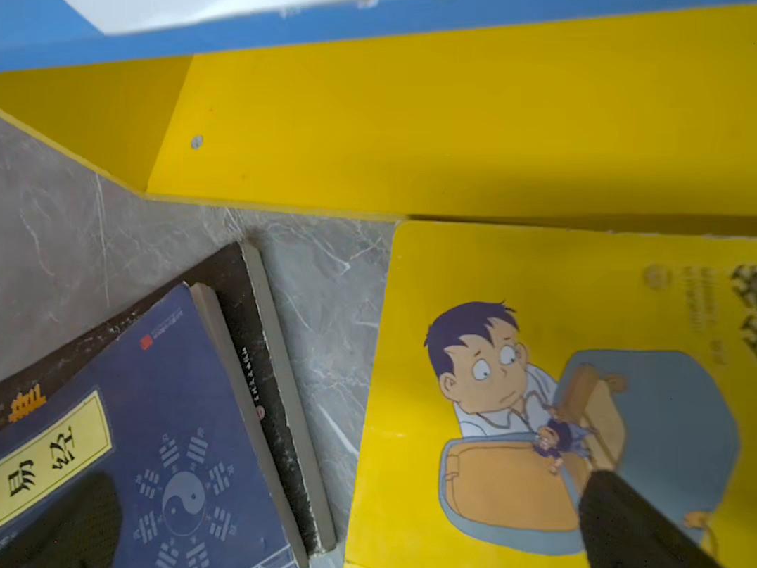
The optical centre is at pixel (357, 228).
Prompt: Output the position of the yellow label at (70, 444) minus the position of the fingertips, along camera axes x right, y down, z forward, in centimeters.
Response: (-14.5, 5.7, 15.5)

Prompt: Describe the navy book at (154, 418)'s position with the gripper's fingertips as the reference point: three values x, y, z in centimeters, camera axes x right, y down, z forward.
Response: (-9.3, 3.8, 13.8)

